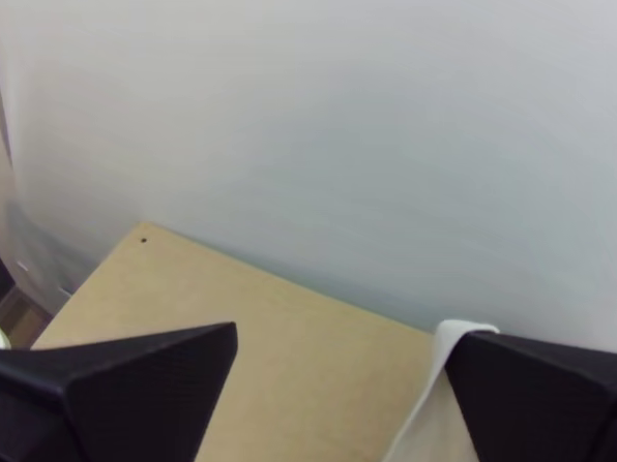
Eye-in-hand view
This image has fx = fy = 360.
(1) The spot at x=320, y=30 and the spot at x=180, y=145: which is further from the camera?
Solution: The spot at x=180, y=145.
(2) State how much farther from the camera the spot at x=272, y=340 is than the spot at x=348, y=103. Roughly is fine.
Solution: About 62 millimetres.
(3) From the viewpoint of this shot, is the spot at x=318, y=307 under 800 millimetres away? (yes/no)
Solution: Yes.
